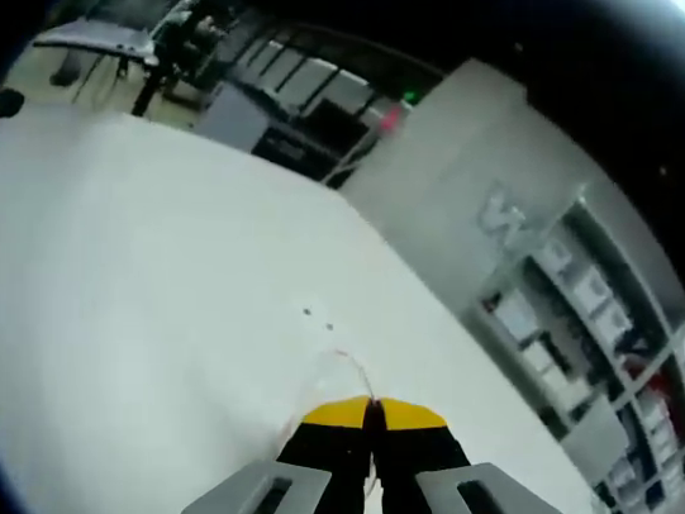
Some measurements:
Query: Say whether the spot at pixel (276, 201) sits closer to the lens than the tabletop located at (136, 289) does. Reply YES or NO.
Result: NO
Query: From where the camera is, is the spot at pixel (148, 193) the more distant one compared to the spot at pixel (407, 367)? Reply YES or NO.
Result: NO
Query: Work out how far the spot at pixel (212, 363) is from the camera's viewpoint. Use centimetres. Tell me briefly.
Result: 18.5 cm, roughly.
